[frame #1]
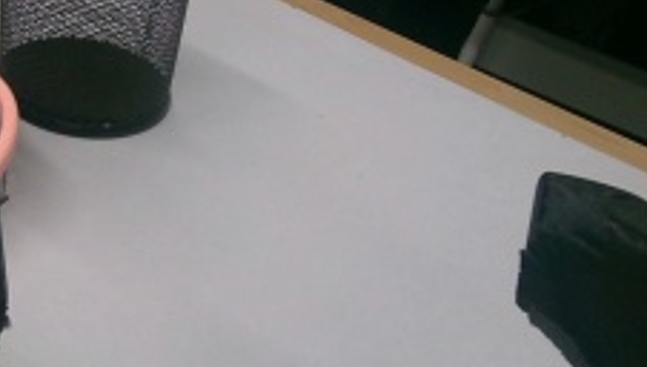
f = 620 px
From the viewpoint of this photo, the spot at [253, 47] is 38.1 centimeters away.
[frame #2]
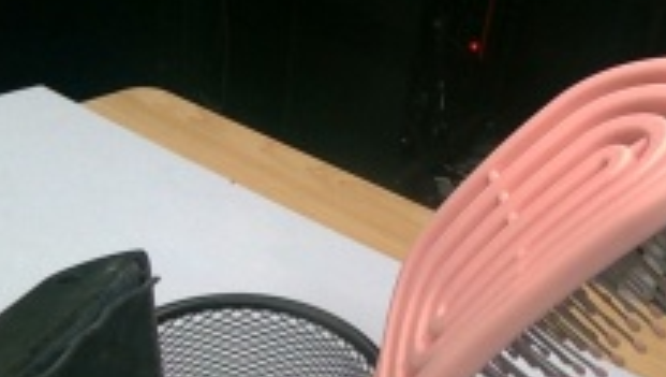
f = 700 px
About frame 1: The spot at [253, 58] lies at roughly 36.9 centimeters from the camera.
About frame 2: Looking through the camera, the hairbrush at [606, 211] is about 12.5 centimeters away.
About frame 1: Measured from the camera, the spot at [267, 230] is 24.8 centimeters away.
